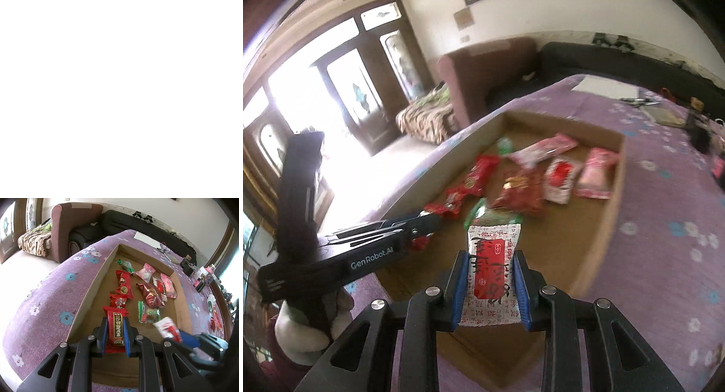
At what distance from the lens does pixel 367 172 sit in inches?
83.52

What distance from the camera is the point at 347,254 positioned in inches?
2.96

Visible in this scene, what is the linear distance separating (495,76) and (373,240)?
147.5cm

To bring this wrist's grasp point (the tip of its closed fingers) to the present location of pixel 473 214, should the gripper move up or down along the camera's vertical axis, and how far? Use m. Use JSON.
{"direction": "up", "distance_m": 0.030}

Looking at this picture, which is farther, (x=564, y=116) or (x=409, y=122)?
(x=409, y=122)

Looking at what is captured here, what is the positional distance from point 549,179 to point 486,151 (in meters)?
0.121

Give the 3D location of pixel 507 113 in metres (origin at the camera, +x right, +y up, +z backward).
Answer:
(0.033, 0.160, -0.286)

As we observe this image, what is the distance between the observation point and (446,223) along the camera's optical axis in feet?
0.674

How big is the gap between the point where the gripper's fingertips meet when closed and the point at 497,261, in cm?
1.2

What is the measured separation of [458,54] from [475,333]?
136.8 centimetres

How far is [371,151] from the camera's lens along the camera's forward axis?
2414mm

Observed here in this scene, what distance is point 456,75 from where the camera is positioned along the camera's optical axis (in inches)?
39.30

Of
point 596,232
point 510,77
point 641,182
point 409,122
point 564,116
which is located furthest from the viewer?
point 409,122

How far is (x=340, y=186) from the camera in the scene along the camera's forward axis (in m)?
2.173

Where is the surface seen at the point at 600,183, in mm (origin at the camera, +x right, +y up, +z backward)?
(120, 26, -173)

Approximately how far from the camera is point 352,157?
2371mm

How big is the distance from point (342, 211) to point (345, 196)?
12.26 inches

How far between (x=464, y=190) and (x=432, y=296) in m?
0.155

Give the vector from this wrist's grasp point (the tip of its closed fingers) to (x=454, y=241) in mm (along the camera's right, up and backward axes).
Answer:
(-37, 1, -60)

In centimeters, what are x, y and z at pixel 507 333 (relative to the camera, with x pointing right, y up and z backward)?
(1.5, -10.1, -12.4)

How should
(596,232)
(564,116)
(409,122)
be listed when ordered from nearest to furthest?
(596,232) < (564,116) < (409,122)

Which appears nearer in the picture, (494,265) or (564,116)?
(494,265)

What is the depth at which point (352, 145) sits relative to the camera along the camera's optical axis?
7.504 ft

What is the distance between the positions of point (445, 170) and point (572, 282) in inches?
7.93

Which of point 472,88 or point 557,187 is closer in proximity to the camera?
point 557,187

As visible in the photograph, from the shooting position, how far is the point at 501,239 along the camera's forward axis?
0.129m

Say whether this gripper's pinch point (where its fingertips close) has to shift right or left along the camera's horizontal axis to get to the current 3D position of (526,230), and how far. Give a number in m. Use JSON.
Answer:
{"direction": "right", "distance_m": 0.036}
